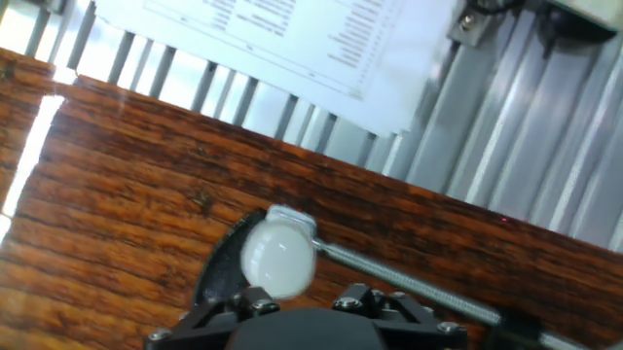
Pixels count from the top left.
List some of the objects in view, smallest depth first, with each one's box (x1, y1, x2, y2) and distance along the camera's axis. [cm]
1. white round knob: [241, 220, 315, 298], 29.0 cm
2. metal bracket: [265, 204, 316, 239], 37.9 cm
3. threaded metal rod: [313, 238, 588, 350], 38.3 cm
4. metal bracket: [448, 2, 495, 48], 39.0 cm
5. white printed paper: [96, 0, 455, 136], 39.7 cm

